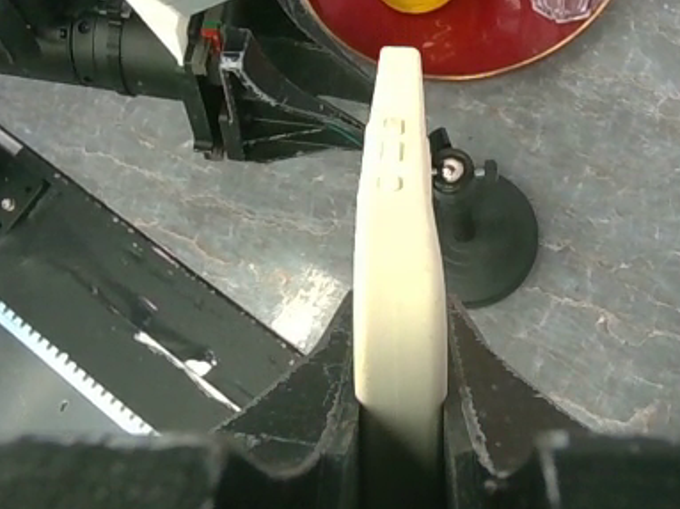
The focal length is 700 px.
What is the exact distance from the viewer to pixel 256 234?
1.944 feet

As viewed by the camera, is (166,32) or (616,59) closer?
(166,32)

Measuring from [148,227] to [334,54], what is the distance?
29.8cm

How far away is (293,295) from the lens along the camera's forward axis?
57.4cm

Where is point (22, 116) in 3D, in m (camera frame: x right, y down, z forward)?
(-0.295, -0.130, 0.673)

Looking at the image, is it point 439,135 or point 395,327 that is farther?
point 439,135

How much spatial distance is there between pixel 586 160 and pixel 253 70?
1.053 ft

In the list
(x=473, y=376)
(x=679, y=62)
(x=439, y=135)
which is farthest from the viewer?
(x=679, y=62)

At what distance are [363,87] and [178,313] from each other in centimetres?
28.0

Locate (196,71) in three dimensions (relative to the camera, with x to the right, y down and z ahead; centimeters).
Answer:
(-6.6, -8.4, 32.3)

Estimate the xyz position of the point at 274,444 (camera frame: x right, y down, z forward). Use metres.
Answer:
(-0.007, 0.019, 0.074)

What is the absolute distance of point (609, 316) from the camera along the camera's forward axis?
0.511 meters

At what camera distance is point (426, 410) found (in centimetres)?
9.2

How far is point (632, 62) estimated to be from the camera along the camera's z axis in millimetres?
546

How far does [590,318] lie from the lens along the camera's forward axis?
51.4 centimetres

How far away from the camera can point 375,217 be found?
110mm

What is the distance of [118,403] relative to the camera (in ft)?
1.927

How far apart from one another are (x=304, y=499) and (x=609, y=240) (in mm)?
519

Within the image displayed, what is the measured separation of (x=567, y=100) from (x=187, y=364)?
37.7cm

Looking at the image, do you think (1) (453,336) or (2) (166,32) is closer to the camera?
(1) (453,336)

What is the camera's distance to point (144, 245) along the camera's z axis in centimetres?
61.3

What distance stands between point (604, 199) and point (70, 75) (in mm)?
387

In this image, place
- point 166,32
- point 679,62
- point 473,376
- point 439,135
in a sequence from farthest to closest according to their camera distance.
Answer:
point 679,62
point 439,135
point 166,32
point 473,376
